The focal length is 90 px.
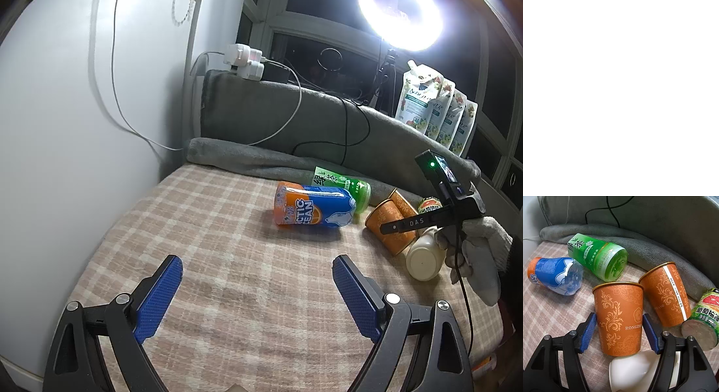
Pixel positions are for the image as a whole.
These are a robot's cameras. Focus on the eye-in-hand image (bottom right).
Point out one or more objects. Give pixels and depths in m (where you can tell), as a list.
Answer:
- white bottle (633,370)
- grapefruit bottle (708,318)
- blue bottle (556,275): 0.108 m
- checked cloth (539,310): 0.144 m
- green bottle (599,260): 0.123 m

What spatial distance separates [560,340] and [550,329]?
4.34 inches

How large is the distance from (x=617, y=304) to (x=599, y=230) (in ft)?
0.582

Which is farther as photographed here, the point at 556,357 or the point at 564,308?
the point at 564,308

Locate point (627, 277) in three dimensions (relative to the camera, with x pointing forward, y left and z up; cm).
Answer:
(17.9, -1.2, 3.2)

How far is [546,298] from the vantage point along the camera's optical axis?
15.6cm

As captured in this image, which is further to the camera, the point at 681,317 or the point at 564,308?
the point at 564,308

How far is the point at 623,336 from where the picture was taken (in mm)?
90

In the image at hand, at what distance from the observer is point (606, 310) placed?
0.096 m

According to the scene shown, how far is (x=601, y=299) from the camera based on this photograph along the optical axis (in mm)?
100

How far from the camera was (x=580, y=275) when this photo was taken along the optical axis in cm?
14.8

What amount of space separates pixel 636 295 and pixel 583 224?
9.62 inches

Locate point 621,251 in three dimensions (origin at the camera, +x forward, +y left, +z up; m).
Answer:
(0.130, -0.002, 0.065)

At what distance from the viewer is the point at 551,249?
0.691 ft

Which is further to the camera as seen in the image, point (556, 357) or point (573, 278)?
point (573, 278)

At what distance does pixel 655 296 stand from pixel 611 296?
6.2 centimetres

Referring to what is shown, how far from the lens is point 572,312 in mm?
151

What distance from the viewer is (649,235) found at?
0.152 metres
